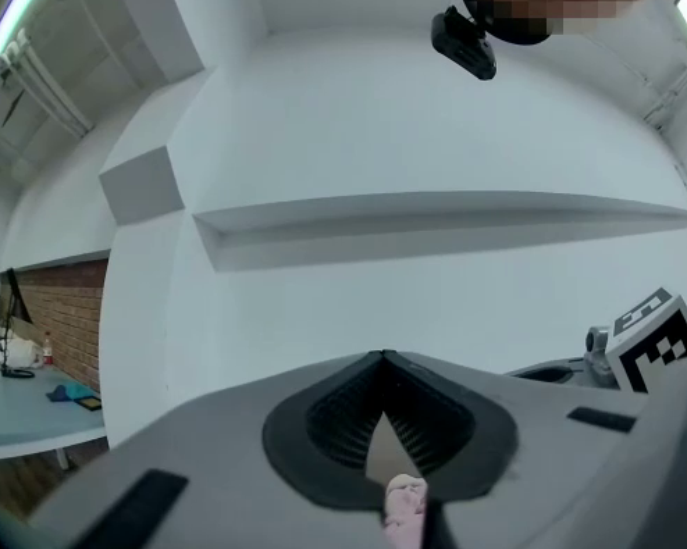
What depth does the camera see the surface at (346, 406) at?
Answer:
Around 84 mm.
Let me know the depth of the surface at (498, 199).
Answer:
553 mm or so.
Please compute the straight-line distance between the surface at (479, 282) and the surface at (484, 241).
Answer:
Just about 159 mm.
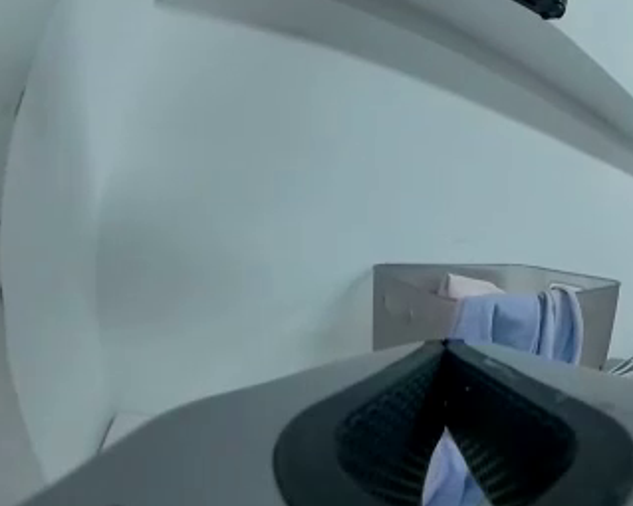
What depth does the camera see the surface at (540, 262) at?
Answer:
Around 584 mm.
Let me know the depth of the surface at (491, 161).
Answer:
509 mm or so.
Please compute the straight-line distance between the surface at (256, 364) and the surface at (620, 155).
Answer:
Just about 1246 mm.
